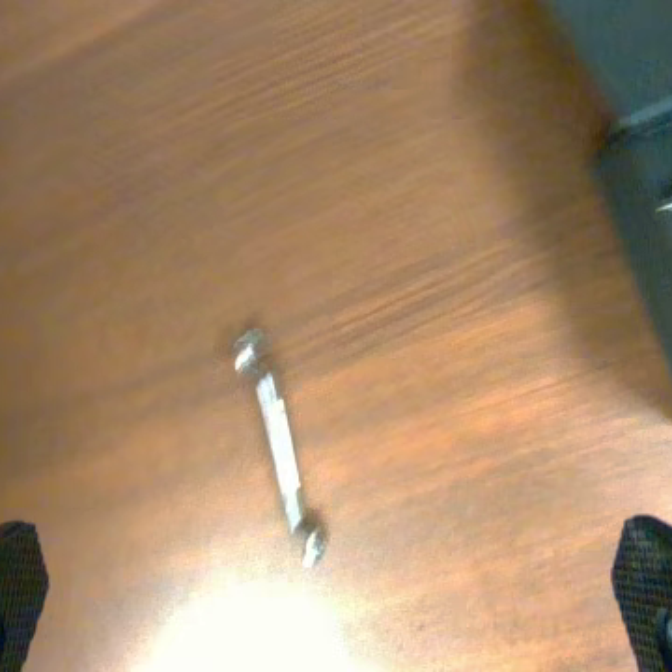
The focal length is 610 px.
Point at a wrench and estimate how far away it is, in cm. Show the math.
Position in the image: (251, 353)
Opposite edges: (244, 335), (314, 563)
Size in pixels = sqrt((314 - 244)**2 + (563 - 335)**2) = 239 px
Real size ~ 16.9 cm
Depth = focal length * real size / size in pixels = 610 * 16.9 / 239 = 43.1 cm
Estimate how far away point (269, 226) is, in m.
0.42
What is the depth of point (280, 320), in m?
0.42
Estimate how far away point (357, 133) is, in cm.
39.9
